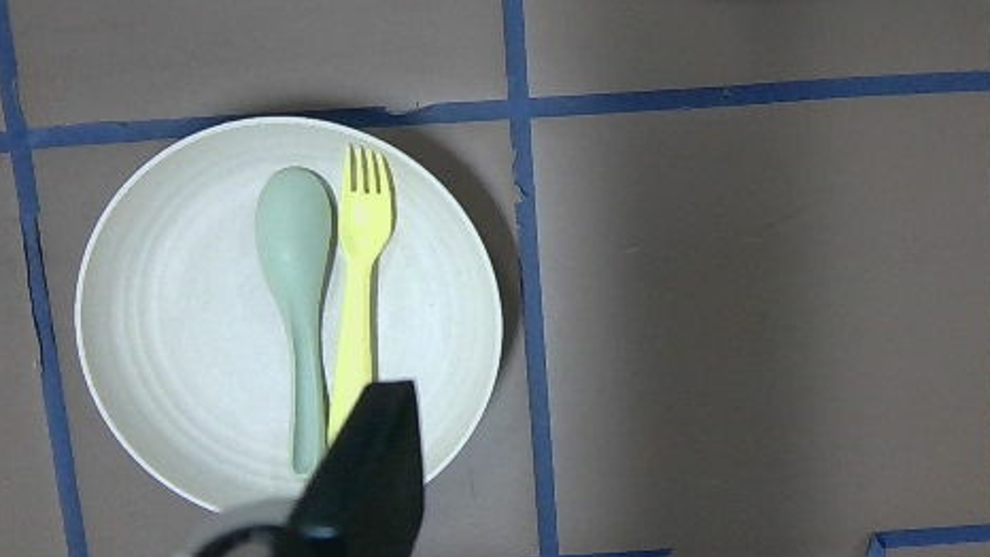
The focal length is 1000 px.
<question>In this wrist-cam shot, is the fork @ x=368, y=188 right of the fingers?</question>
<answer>no</answer>
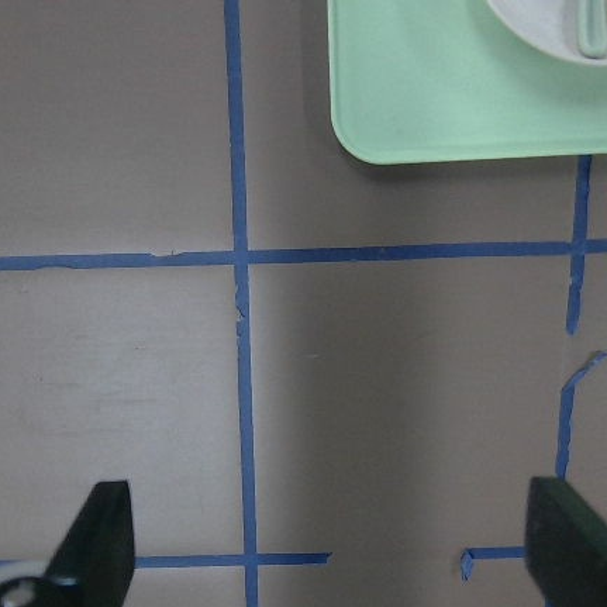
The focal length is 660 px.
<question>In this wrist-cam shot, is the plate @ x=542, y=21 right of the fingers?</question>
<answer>yes</answer>
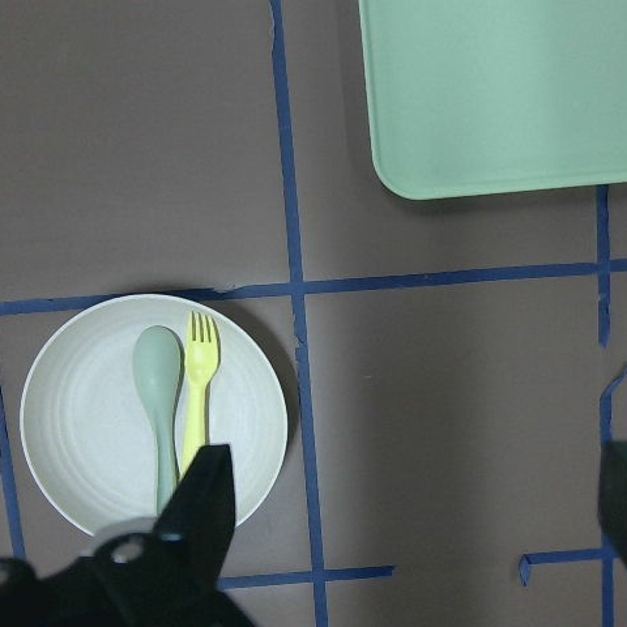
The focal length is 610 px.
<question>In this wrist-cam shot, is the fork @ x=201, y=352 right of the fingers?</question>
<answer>no</answer>
